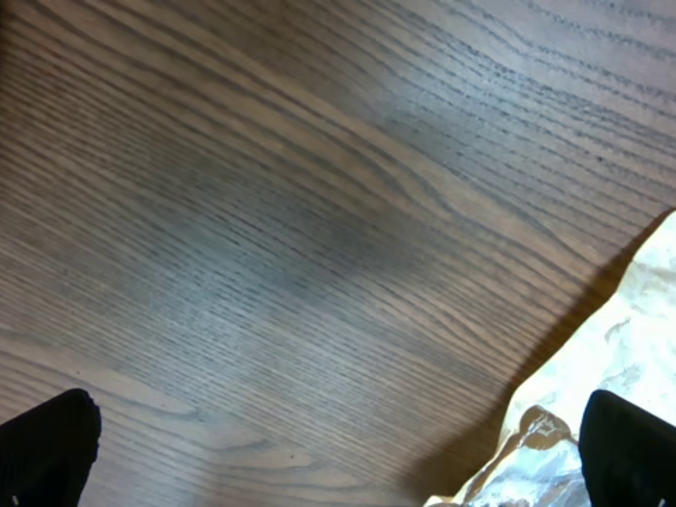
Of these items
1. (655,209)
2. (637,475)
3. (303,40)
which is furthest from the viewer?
(655,209)

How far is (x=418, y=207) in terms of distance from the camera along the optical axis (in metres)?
0.19

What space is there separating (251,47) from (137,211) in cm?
8.2

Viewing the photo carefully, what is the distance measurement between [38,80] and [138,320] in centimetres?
10.7

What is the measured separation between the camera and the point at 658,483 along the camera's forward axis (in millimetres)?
71

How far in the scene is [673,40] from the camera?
0.16 m

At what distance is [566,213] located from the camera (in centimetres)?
18.6

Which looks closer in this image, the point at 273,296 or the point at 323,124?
the point at 323,124

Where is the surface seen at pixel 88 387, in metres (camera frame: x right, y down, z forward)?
(-0.126, 0.068, 0.226)

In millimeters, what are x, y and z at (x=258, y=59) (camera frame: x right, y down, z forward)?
(-29, -71, 167)

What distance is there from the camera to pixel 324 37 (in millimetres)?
163

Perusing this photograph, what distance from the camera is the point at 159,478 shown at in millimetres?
249

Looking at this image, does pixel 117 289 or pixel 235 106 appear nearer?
pixel 235 106

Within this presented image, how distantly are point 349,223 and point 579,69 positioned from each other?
0.333ft

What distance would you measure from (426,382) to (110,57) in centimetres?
19.2

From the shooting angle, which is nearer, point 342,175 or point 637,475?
point 637,475

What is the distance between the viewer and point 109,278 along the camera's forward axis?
20.2 centimetres

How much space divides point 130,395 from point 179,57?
0.534ft

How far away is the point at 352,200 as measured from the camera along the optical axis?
0.19m

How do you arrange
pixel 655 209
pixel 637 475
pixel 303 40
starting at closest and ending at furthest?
pixel 637 475
pixel 303 40
pixel 655 209

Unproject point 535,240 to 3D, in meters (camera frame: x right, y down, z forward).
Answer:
(0.082, -0.006, 0.191)

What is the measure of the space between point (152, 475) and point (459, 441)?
16.8 cm

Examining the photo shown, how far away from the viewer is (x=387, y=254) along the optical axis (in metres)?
0.20
